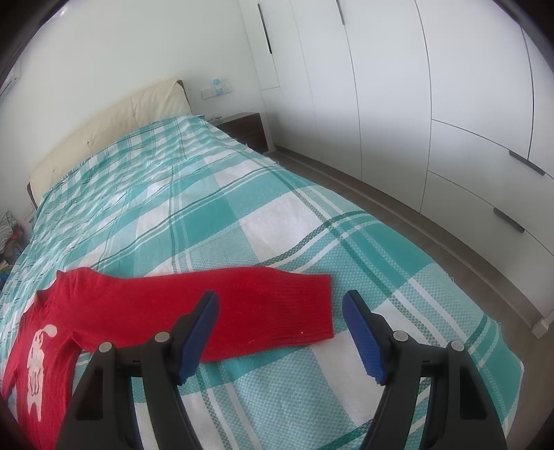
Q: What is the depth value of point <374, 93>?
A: 69.6 cm
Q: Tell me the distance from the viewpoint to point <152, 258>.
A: 25.9 cm
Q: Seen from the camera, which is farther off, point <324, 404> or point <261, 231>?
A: point <261, 231>
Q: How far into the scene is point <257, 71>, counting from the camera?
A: 145.5 cm
